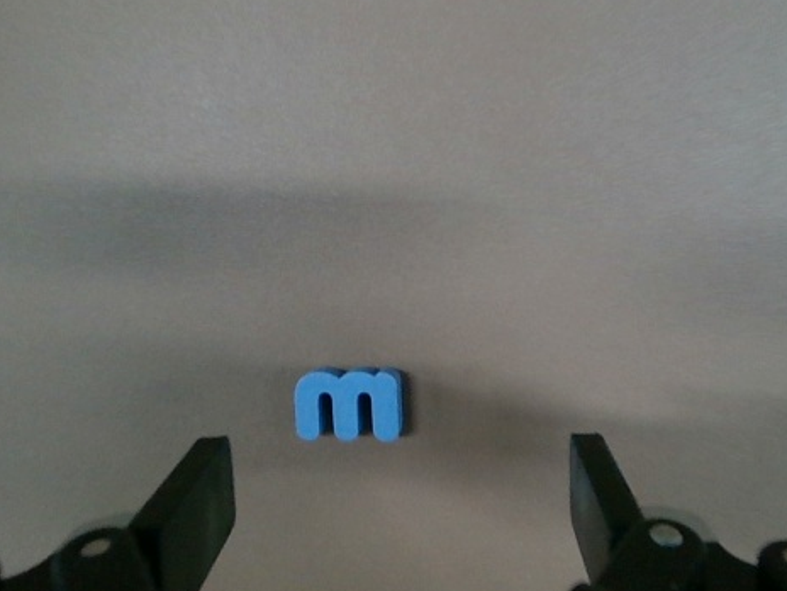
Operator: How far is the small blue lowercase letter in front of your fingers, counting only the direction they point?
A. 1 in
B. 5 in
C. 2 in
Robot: C.
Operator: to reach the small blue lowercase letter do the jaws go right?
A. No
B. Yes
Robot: A.
